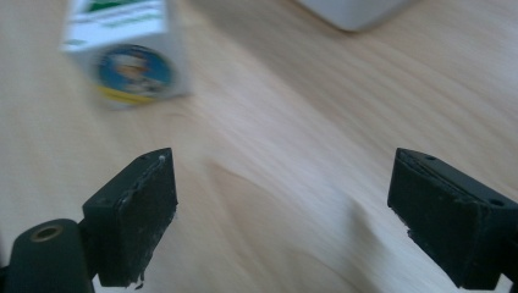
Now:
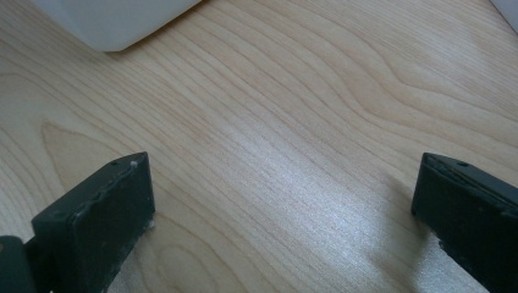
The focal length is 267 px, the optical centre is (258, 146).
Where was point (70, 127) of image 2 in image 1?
[232, 170]
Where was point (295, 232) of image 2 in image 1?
out of view
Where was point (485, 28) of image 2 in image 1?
out of view
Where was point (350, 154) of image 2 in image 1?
hidden
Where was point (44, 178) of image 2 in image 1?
[216, 214]
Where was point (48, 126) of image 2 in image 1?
[213, 166]
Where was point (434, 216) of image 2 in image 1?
on the gripper
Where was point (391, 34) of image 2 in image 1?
out of view
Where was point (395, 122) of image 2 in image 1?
out of view
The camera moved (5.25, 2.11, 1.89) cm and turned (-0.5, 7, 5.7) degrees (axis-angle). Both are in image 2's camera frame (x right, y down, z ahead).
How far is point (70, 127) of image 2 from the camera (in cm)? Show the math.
Match in image 1: (232, 170)
Lens distortion: small
Without the rotation = (232, 170) rotated by (0.5, -7, -5.7) degrees = (201, 172)
Disparity in x = 201 - 70 = 131 px
Pixels from centre = 201 - 258 = -57 px
Depth = (focal length * move right - pixels from centre * move ahead) / disparity = (267 * 5.25 - (-57) * 1.89) / 131 = (1401.75 - (-107.73)) / 131 = 1509.48 / 131 = 11.5 cm
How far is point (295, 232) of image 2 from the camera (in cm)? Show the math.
Match in image 1: out of view, so can't triangulate
Estimated depth ~ 9.5 cm
